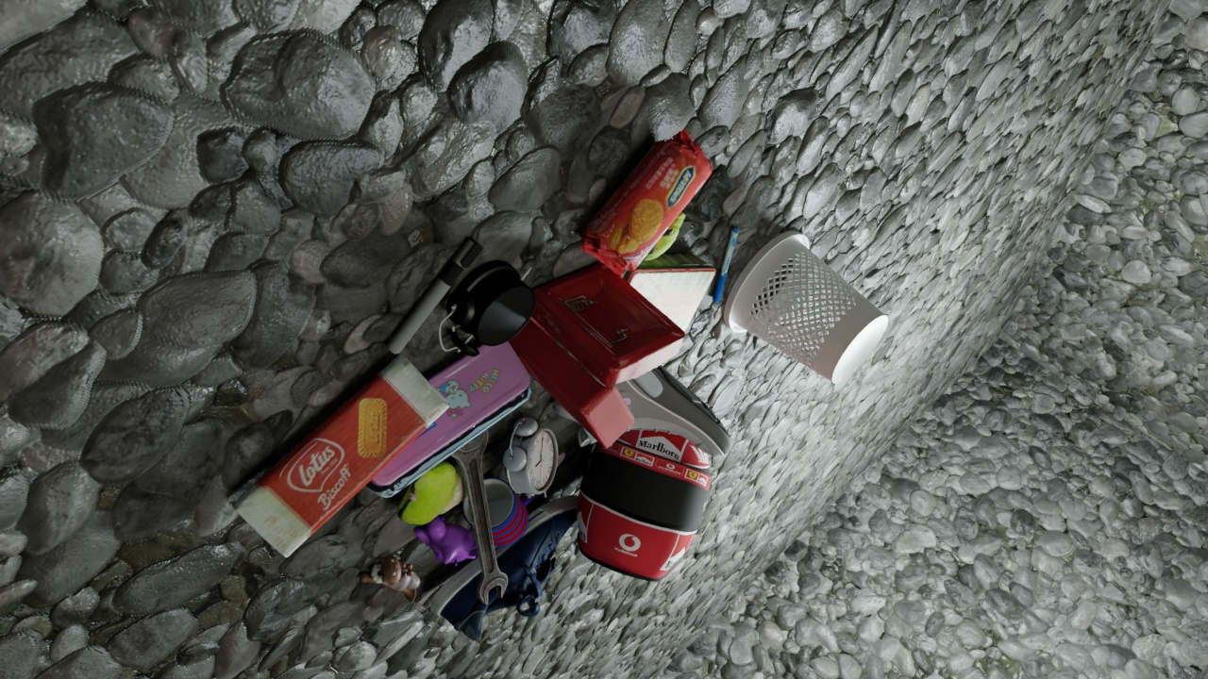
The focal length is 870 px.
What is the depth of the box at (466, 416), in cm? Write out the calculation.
Edges: (368, 487), (528, 373)
Actual span across the line of sight ≈ 22.4 cm
Span in the image = √((528 − 368)² + (487 − 373)²) = 196 px
Depth = focal length × actual span ÷ span in the image = 870 × 22.4 ÷ 196 = 99.4 cm
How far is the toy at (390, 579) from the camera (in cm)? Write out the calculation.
Edges: (360, 573), (416, 595)
Actual span across the line of sight ≈ 8.0 cm
Span in the image = √((416 − 360)² + (595 − 573)²) = 60 px
Depth = focal length × actual span ÷ span in the image = 870 × 8.0 ÷ 60 = 116.0 cm
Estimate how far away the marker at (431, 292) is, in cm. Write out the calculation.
Edges: (476, 241), (389, 352)
Actual span across the line of sight ≈ 14.2 cm
Span in the image = √((476 − 389)² + (352 − 241)²) = 141 px
Depth = focal length × actual span ÷ span in the image = 870 × 14.2 ÷ 141 = 87.6 cm
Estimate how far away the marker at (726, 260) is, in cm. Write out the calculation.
Edges: (735, 226), (714, 304)
Actual span across the line of sight ≈ 12.1 cm
Span in the image = √((735 − 714)² + (304 − 226)²) = 81 px
Depth = focal length × actual span ÷ span in the image = 870 × 12.1 ÷ 81 = 130.0 cm
